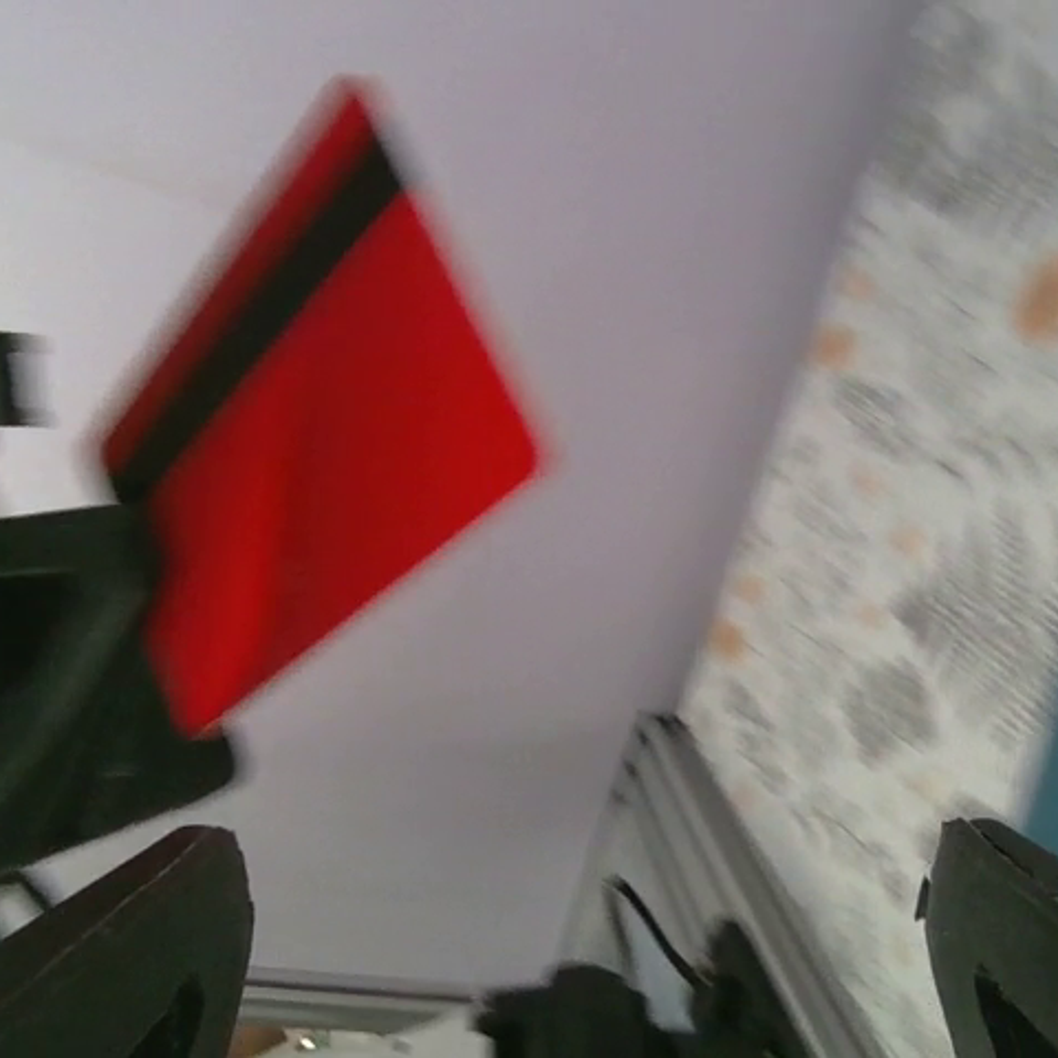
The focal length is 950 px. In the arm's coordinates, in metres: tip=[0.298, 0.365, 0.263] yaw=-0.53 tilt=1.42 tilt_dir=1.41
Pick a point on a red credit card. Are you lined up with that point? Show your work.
Red credit card: at (318, 439)
Where the gripper would land if it went straight down: right of the image
Gap right in the image: about 0.000 m
Gap up in the image: about 0.049 m
Image right, in the arm's axes = (cos(yaw), sin(yaw)) = (cos(-0.53), sin(-0.53)) = (0.863, -0.506)
Image up, in the arm's axes = (-sin(yaw), cos(yaw)) = (0.506, 0.863)
Move = gap right * image right + gap up * image up = 0.000 * (0.863, -0.506) + 0.049 * (0.506, 0.863) = (0.025, 0.042) m
Target = tip + move = (0.298, 0.365) + (0.025, 0.042) = (0.323, 0.407) m
Length of the move = sqrt(0.025^2 + 0.042^2) = 0.049 m
Lined up (within 0.02 m)? 0.049 >= 0.02, so no
